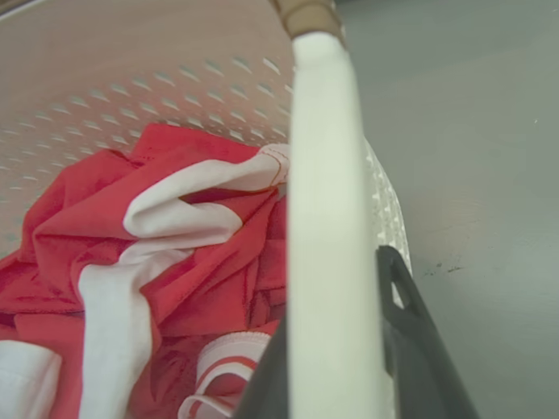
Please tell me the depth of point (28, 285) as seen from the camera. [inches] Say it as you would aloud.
eight inches
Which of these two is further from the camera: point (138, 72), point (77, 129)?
point (77, 129)
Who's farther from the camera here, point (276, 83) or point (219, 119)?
point (219, 119)
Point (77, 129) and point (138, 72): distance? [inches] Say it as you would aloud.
two inches
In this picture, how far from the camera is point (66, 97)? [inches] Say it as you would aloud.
eight inches
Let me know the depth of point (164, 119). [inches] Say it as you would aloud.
eight inches
